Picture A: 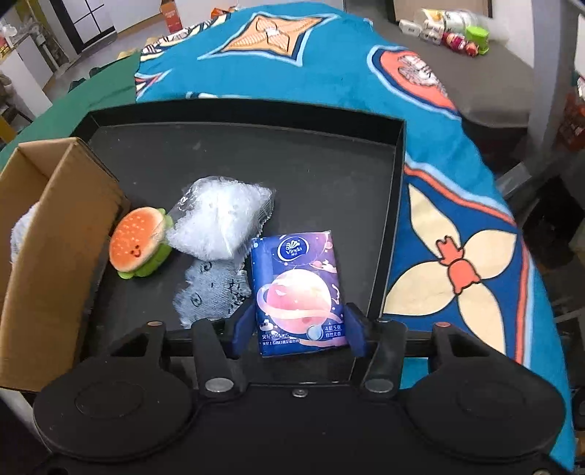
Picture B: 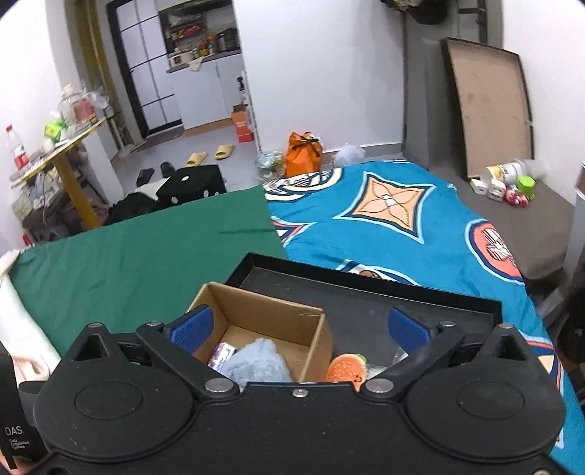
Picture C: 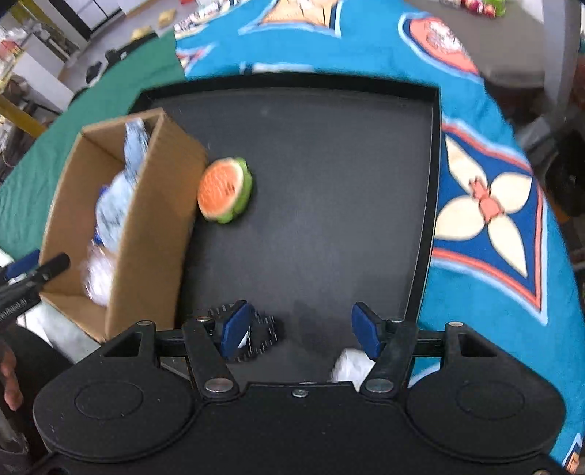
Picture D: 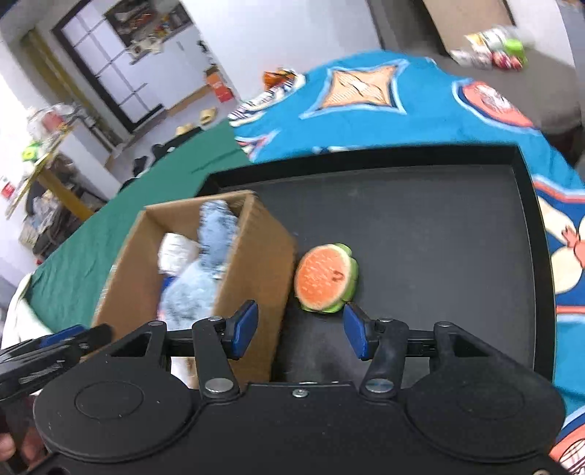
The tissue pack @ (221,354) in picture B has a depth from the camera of 11.3 inches.
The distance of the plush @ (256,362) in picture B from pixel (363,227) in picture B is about 13.4 inches.
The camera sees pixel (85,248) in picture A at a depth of 6.5 inches.
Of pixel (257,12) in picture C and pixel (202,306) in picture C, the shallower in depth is pixel (202,306) in picture C.
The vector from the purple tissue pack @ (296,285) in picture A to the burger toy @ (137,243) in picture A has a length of 5.1 inches.
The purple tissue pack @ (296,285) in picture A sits 5.4 inches from the camera.
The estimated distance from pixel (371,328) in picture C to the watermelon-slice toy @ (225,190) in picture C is 7.6 inches.
